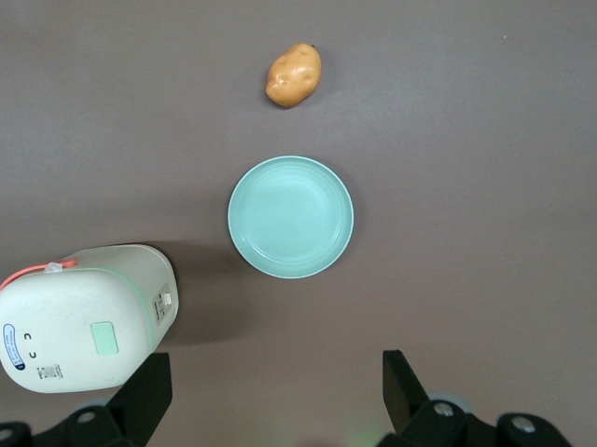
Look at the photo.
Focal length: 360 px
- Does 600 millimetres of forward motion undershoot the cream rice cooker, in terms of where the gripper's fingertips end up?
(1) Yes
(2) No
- (2)
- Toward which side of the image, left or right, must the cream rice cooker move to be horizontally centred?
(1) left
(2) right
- (2)
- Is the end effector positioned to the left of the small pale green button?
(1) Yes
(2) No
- (2)
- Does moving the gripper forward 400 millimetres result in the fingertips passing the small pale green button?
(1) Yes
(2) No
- (1)
